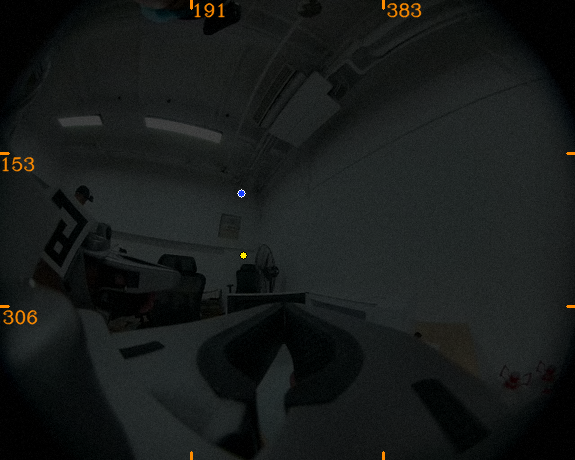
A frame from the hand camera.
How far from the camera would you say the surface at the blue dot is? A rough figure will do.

307 centimetres.

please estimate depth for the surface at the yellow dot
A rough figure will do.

288 centimetres.

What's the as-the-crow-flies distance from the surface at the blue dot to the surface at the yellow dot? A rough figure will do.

146 centimetres.

